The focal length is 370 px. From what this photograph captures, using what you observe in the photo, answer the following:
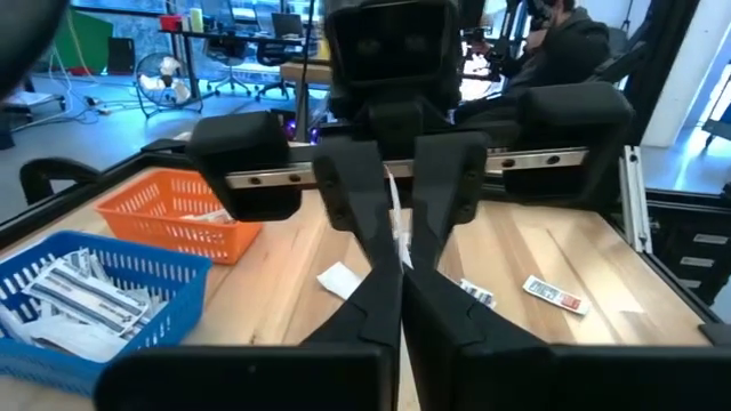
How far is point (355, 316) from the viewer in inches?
2.67

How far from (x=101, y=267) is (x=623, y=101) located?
0.391m

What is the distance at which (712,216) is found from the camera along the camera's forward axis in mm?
539

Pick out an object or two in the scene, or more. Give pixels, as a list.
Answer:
- packet (398, 223)

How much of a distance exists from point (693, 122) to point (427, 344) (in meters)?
4.779

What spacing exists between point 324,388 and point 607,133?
0.172 metres

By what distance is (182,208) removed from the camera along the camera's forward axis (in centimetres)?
47.0

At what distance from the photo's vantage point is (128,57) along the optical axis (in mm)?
4240

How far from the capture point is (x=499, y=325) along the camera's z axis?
6.5 cm

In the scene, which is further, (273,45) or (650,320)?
(273,45)

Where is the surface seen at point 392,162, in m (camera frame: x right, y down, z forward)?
(0.011, -0.021, 0.170)

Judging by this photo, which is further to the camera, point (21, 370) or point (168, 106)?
point (168, 106)

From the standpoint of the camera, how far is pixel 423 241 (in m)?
0.139

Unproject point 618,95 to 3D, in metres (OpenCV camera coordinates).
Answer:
(0.106, -0.048, 0.155)

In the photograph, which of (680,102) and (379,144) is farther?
(680,102)

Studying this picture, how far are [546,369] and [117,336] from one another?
32.4cm

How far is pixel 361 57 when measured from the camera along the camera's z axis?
0.163m

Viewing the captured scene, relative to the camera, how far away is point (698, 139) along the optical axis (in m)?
3.573
